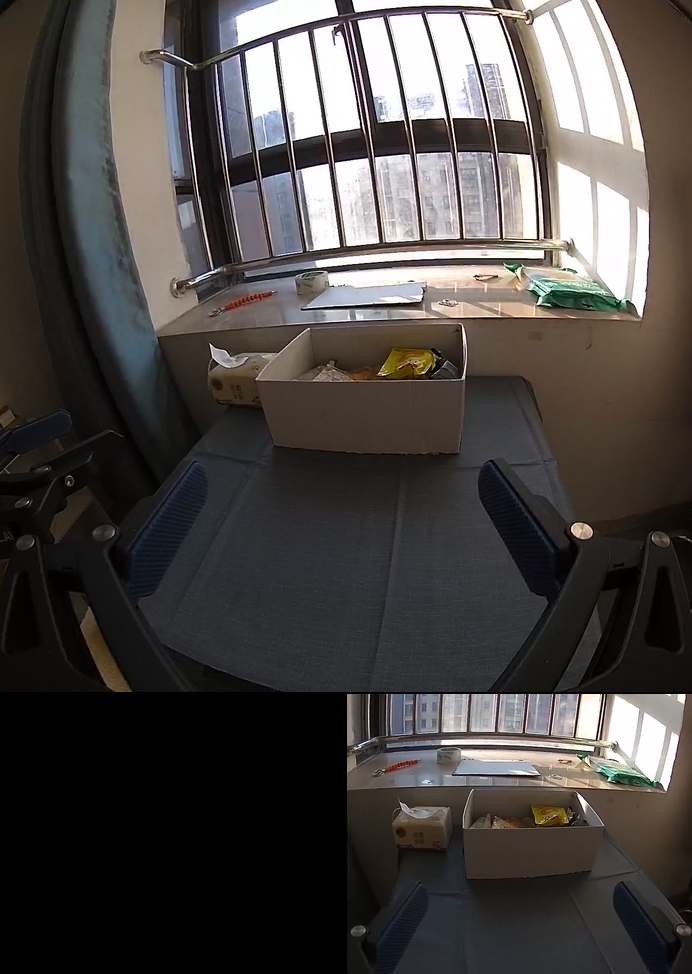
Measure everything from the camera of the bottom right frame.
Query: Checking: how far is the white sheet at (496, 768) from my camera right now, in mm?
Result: Roughly 741 mm
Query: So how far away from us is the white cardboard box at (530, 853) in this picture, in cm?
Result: Roughly 43.7 cm
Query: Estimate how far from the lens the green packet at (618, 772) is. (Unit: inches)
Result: Roughly 29.7 in
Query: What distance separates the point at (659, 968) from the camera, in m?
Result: Roughly 0.063 m
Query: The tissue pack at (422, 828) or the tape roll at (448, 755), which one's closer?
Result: The tissue pack
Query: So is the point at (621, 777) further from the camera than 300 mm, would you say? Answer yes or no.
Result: Yes
